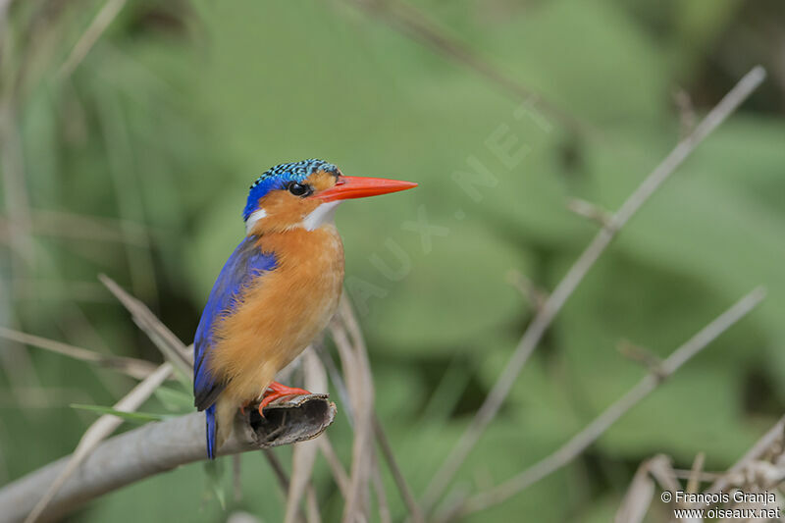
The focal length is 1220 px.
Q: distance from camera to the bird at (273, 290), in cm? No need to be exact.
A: The camera is 40 cm from the bird at (273, 290).
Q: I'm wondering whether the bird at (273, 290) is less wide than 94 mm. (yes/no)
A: yes
